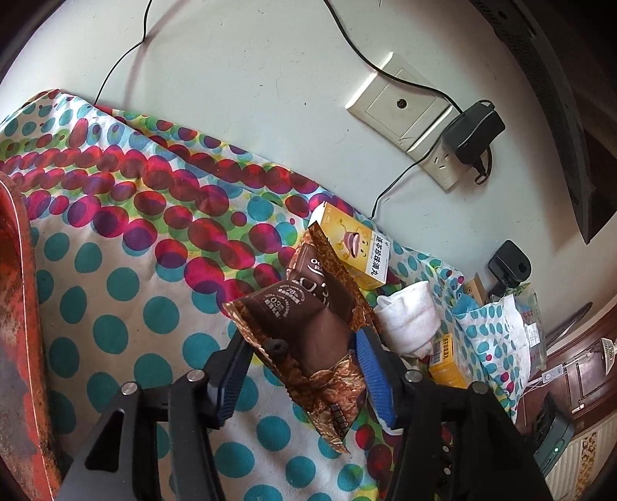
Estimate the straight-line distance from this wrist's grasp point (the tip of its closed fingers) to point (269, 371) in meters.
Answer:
0.046

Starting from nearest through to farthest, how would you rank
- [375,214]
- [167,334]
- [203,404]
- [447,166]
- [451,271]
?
[203,404], [167,334], [447,166], [375,214], [451,271]

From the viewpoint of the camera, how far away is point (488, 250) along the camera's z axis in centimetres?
35.1

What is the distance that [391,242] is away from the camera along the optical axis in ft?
1.053

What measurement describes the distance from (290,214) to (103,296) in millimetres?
176

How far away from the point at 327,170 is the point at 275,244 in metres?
0.119

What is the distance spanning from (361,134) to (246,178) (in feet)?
0.439

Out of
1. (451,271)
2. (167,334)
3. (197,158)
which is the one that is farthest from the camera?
(451,271)

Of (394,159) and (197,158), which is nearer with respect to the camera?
(197,158)

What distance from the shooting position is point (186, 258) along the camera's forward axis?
157 mm

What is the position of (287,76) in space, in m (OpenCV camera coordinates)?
(-0.017, -0.185, 0.176)

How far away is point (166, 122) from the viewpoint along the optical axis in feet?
0.626

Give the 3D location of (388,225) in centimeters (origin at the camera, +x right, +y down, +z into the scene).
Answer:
(12.3, -6.0, 32.7)

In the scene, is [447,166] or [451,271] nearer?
[447,166]

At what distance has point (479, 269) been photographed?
396 mm

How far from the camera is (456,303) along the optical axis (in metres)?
0.366

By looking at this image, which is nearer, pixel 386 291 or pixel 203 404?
pixel 203 404

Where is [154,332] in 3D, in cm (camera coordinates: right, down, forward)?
(-9.1, 4.1, 11.9)

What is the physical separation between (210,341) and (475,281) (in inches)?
20.11

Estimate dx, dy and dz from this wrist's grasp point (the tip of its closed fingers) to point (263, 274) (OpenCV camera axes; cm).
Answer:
(-3.3, -2.8, 5.7)

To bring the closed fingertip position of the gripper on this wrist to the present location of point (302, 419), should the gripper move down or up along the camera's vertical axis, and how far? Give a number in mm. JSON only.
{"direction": "down", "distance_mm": 70}

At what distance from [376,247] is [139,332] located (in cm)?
21.6

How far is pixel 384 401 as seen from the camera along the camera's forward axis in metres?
0.068

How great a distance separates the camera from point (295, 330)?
10.3cm

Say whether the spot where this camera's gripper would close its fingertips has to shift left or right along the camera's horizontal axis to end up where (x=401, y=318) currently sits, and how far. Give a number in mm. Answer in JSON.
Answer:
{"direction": "right", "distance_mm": 86}

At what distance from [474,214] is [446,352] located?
8.86 inches

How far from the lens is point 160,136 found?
186 mm
